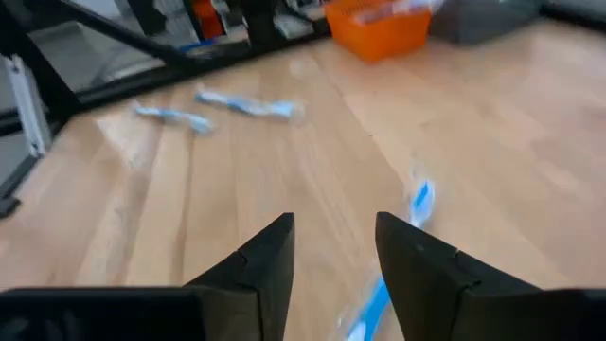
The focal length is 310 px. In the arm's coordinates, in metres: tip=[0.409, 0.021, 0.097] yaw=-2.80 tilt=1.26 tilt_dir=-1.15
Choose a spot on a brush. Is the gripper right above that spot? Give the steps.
Brush: at (376, 301)
Spot straight below the gripper: (366, 339)
Offset right in the picture: about 0.009 m
Offset up in the picture: about 0.020 m
Picture right, in the arm's axes = (cos(yaw), sin(yaw)) = (cos(-2.80), sin(-2.80)) = (-0.942, -0.335)
Picture up, in the arm's axes = (-sin(yaw), cos(yaw)) = (0.335, -0.942)
Move = offset right * picture right + offset up * picture up = 0.009 * (-0.942, -0.335) + 0.020 * (0.335, -0.942) = (-0.002, -0.022) m
New position = tip + move = (0.409, 0.021) + (-0.002, -0.022) = (0.407, -0.001) m
Distance to move = sqrt((-0.002)^2 + (-0.022)^2) = 0.022 m
Lined up (within 0.02 m)? 0.022 >= 0.02, so no
